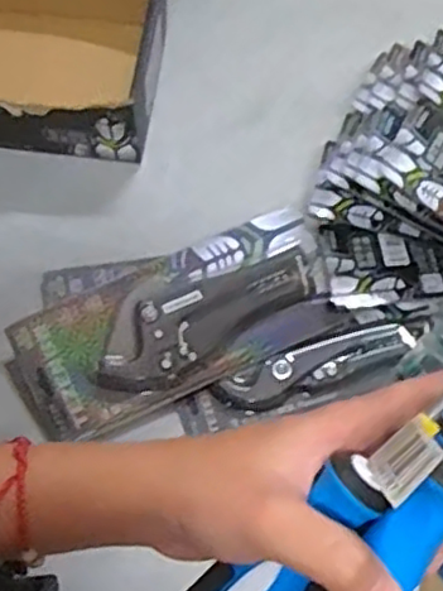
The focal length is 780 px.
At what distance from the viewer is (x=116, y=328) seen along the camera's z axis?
0.714 metres

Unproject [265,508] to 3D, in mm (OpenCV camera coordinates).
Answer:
(13, 64, 230)

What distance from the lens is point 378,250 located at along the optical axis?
759 millimetres

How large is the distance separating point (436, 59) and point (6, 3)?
46.1 cm

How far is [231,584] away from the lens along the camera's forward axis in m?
0.250

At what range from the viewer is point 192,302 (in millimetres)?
717

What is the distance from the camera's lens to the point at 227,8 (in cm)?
89.7

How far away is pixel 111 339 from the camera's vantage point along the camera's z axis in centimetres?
71.2

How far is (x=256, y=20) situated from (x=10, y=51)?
0.901 ft

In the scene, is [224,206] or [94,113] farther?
[224,206]

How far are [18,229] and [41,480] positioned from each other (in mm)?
589

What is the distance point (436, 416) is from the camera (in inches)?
9.38

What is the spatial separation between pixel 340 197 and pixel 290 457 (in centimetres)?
54.3

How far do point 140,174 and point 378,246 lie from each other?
264mm

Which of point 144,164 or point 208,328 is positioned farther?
point 144,164

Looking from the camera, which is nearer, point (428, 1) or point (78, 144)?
point (78, 144)

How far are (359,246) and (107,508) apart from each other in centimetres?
54.6

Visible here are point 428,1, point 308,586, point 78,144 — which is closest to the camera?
point 308,586

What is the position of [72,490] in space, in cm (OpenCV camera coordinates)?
(-5.0, 6.6, 25.7)

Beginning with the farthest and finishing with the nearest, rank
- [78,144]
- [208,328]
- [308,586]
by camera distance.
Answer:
[78,144]
[208,328]
[308,586]

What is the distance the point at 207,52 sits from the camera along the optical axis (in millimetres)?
885

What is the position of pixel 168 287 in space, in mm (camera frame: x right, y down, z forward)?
(-50, -7, 730)

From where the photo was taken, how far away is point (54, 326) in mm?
718
